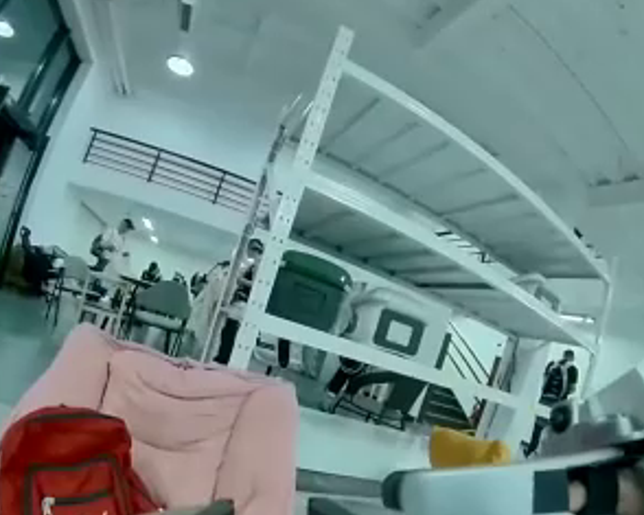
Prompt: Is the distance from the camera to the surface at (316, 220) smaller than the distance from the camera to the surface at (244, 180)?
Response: yes

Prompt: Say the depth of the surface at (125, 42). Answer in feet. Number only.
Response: 15.3

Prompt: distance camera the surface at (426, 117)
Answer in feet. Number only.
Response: 3.7

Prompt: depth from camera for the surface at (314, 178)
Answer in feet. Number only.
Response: 3.1

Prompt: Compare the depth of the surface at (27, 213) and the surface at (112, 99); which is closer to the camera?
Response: surface at (27, 213)

